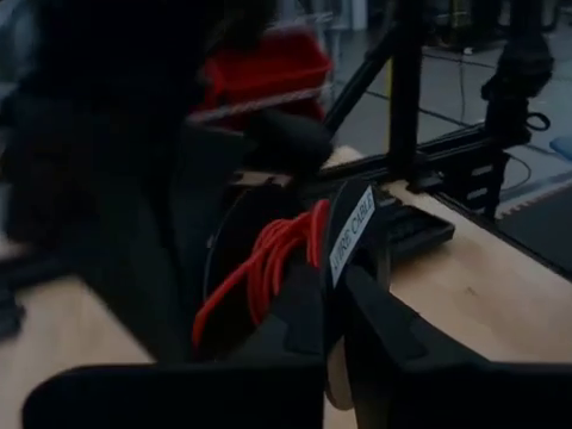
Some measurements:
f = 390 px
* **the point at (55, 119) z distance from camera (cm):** 11.8
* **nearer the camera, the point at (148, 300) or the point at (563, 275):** point at (148, 300)
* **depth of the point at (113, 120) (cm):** 12.1
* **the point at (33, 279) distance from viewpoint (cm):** 49.9
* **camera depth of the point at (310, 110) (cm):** 215.1
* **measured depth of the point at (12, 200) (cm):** 12.6
